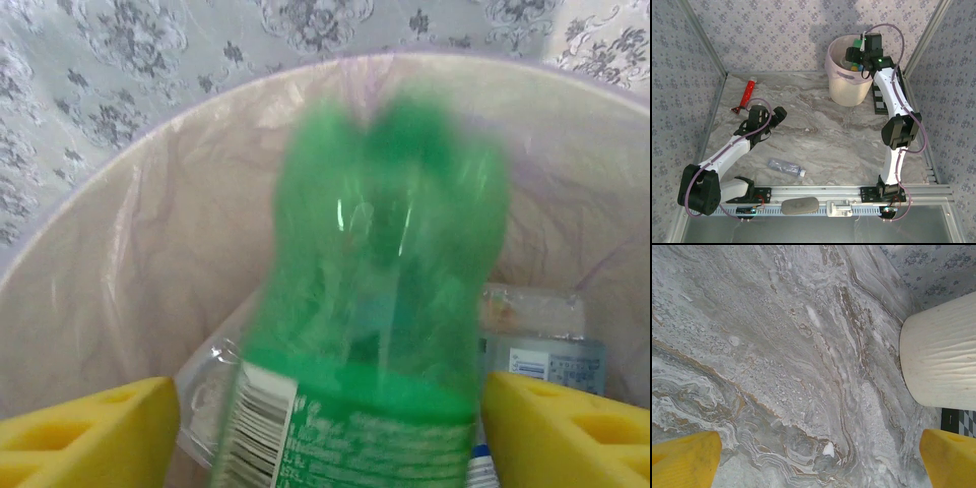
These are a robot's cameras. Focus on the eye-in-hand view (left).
How far does the bin at (101,183) sit to either side of the jaws (millimeters)?
Answer: left 98mm
Distance the end effector must still advance to draw even with the bin at (101,183) (millimeters)?
Answer: 96mm
